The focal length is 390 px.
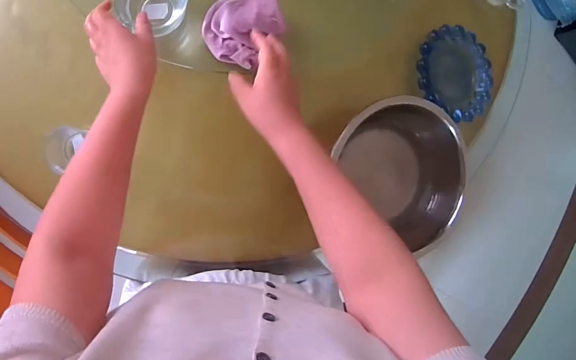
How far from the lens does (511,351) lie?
65.09 inches

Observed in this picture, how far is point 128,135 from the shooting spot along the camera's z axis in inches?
15.13

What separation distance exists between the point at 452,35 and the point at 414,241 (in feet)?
1.199

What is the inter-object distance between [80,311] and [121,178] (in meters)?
0.150

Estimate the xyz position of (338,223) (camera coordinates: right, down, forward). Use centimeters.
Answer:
(5.4, 4.7, 41.3)

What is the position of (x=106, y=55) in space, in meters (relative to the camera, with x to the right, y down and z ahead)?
(-0.212, -0.144, 0.407)

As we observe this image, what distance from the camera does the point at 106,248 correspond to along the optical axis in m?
0.341

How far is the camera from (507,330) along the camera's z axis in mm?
1691

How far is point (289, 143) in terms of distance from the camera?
43.9 cm

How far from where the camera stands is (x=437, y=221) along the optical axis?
0.615m

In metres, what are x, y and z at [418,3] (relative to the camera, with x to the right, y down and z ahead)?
(0.269, -0.326, 0.678)

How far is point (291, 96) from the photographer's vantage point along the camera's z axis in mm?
478

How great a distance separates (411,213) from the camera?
61.1 centimetres

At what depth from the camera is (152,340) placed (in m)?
0.265
